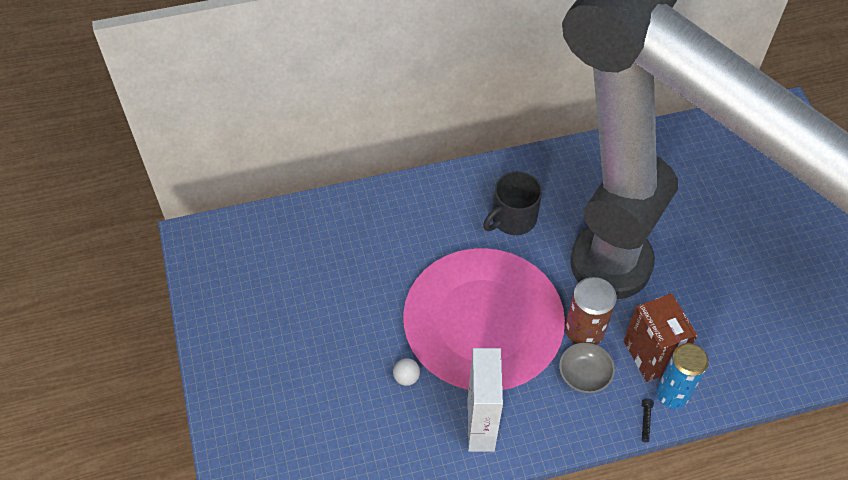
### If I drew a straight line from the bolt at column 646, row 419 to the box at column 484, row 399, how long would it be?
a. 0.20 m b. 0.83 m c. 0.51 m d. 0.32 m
d

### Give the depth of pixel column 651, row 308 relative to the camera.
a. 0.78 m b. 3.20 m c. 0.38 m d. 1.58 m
d

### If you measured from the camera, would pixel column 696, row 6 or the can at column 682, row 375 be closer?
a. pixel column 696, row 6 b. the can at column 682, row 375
b

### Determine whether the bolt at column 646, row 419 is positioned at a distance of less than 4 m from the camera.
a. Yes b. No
a

